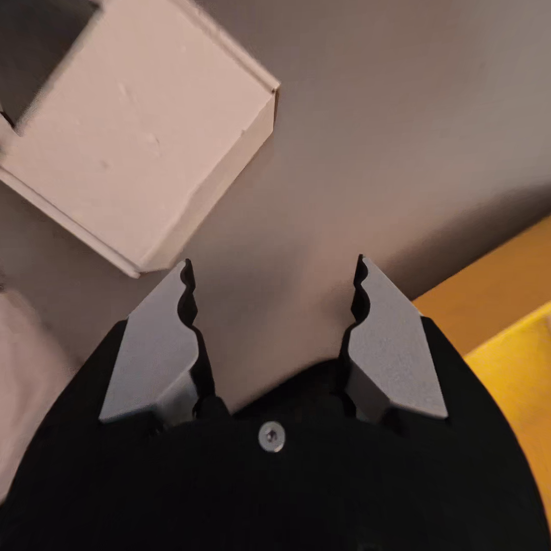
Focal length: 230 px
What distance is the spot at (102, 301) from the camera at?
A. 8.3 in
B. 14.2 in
A
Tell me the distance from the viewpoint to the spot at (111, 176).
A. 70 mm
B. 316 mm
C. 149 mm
C
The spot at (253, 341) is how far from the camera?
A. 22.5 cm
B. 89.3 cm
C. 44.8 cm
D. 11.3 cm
A
